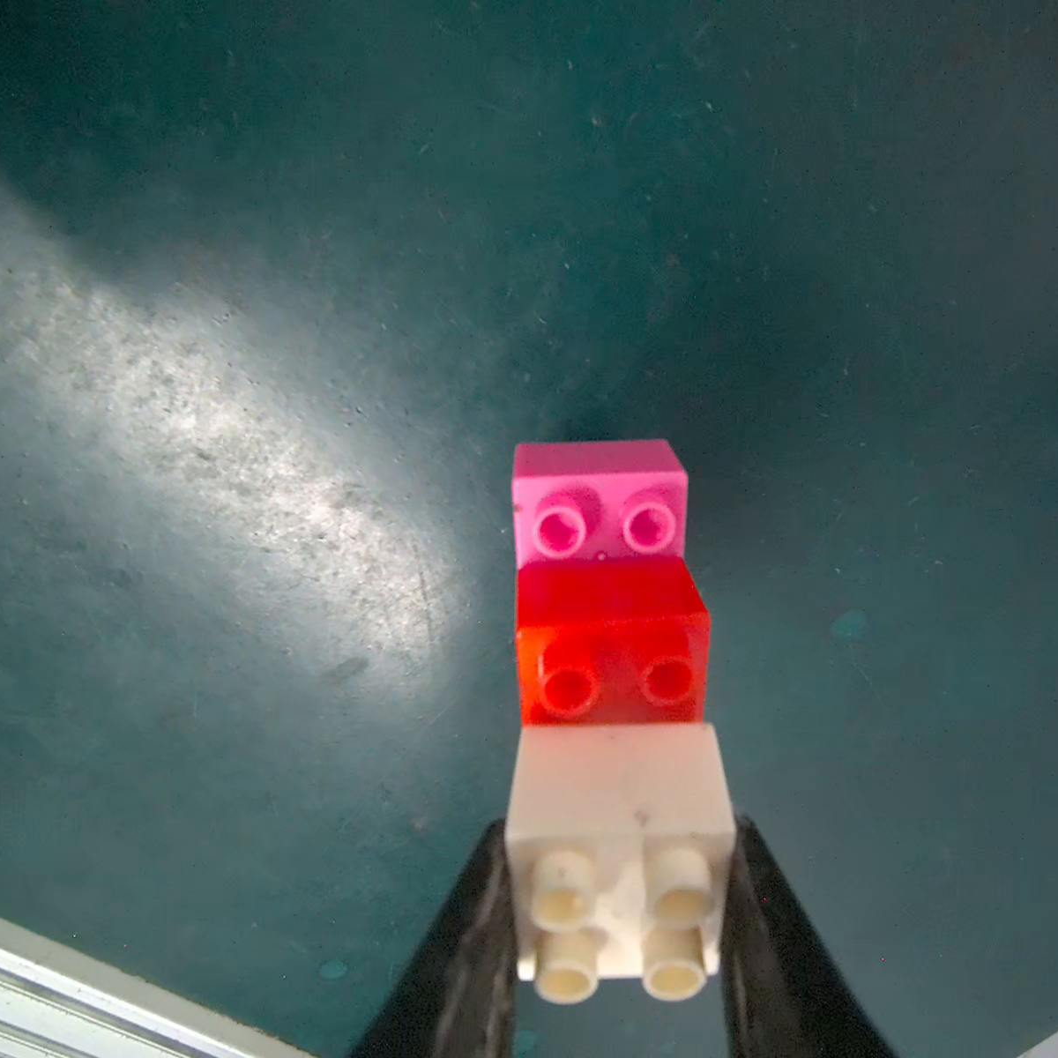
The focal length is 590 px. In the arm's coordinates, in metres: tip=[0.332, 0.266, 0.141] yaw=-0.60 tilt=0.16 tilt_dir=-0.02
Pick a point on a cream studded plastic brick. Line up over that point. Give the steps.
Cream studded plastic brick: at (620, 808)
Where the gripper would land: (605, 858)
Error right in the picture ≈ 0.002 m
Error up in the picture ≈ 0.013 m
Picture right, in the arm's axes = (cos(yaw), sin(yaw)) = (cos(-0.60), sin(-0.60)) = (0.825, -0.565)
Picture up, in the arm's axes = (-sin(yaw), cos(yaw)) = (0.565, 0.825)
Move = error right · picture right + error up · picture up = 0.002 · (0.825, -0.565) + 0.013 · (0.565, 0.825) = (0.009, 0.010) m
Goal = tip + move = (0.332, 0.266) + (0.009, 0.010) = (0.341, 0.276) m
Distance to move = √(0.009² + 0.010²) = 0.013 m
Lined up before the move (within 0.02 m)? 0.013 < 0.02, so yes
